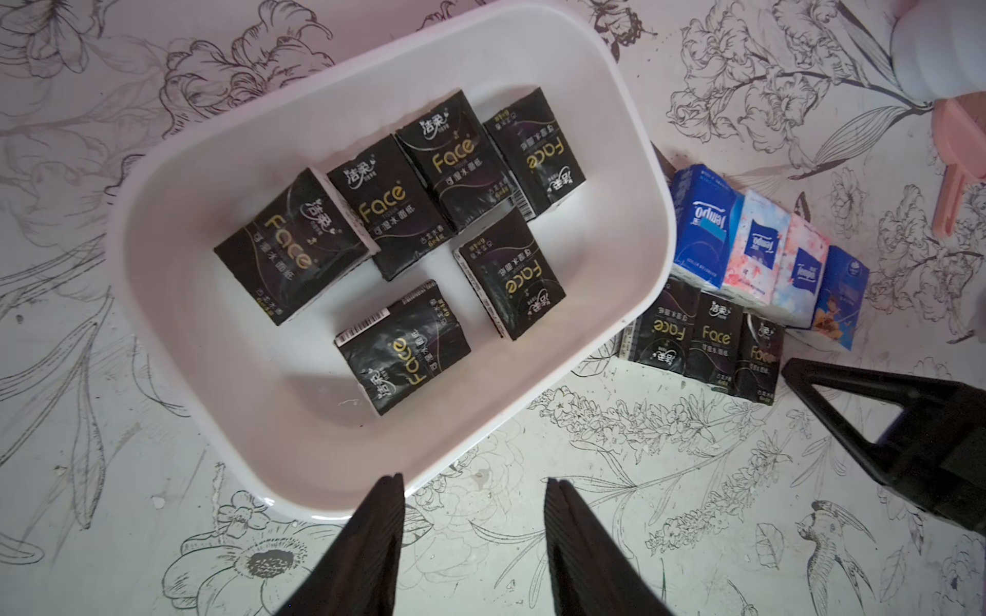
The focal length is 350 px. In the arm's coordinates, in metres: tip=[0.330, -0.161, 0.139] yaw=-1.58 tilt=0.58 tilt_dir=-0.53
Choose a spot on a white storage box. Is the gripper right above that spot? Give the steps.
White storage box: at (635, 176)
Where the gripper would land: (415, 398)
Gap right in the picture ~ 0.117 m
Gap up in the picture ~ 0.120 m
Picture right, in the arm's axes = (cos(yaw), sin(yaw)) = (cos(-1.58), sin(-1.58)) = (-0.009, -1.000)
Picture up, in the arm's axes = (-sin(yaw), cos(yaw)) = (1.000, -0.009)
Move = gap right * picture right + gap up * picture up = 0.117 * (-0.009, -1.000) + 0.120 * (1.000, -0.009) = (0.119, -0.118) m
Target = tip + move = (0.330, -0.161) + (0.119, -0.118) = (0.449, -0.279) m
Length of the move = sqrt(0.119**2 + (-0.118)**2) = 0.168 m
Lined up (within 0.02 m)? 0.168 >= 0.02, so no
